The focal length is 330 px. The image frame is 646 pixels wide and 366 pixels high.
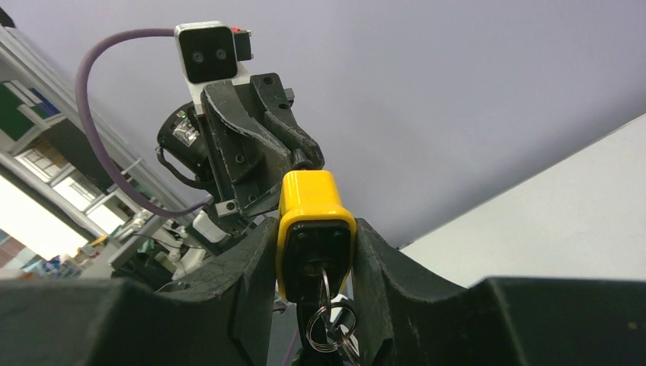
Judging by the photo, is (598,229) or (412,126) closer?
(598,229)

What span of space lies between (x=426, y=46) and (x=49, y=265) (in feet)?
9.192

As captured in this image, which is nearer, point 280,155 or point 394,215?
point 280,155

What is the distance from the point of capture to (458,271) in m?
0.672

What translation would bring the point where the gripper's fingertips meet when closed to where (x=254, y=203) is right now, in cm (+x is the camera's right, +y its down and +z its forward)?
(-4.1, -0.4, 6.9)

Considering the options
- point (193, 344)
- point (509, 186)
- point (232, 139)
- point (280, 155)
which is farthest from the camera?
point (509, 186)

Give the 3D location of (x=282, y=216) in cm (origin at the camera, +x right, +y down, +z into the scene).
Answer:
(-1.5, 1.4, 13.1)

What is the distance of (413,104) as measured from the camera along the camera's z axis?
696 mm

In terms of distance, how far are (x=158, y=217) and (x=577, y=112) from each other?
1.071 m

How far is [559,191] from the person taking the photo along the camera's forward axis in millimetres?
666

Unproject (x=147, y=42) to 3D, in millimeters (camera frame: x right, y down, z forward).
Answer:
(-323, -262, 612)

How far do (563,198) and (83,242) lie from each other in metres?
3.025

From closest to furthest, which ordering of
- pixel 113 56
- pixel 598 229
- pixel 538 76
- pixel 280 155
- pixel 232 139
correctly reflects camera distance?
1. pixel 280 155
2. pixel 232 139
3. pixel 598 229
4. pixel 113 56
5. pixel 538 76

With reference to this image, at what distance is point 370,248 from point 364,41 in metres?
0.612

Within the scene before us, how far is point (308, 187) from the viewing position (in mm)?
134

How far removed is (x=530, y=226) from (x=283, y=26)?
616mm

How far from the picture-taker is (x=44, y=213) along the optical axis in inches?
96.14

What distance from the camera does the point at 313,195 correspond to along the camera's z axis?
131mm

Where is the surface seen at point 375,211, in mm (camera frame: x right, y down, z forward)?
(134, 71, 817)

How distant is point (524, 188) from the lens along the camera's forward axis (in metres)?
0.726

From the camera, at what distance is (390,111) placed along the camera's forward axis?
2.301 ft

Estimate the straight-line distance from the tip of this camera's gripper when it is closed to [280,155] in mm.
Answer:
50

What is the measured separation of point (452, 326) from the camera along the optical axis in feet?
0.144

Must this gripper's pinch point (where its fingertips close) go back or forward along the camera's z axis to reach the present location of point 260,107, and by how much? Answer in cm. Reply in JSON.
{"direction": "forward", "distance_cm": 8.5}

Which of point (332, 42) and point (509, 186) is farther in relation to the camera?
point (509, 186)

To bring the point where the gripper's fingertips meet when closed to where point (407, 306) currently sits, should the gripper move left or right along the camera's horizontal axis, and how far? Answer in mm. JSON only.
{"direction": "right", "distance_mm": 17}

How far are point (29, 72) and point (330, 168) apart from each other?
1.989ft
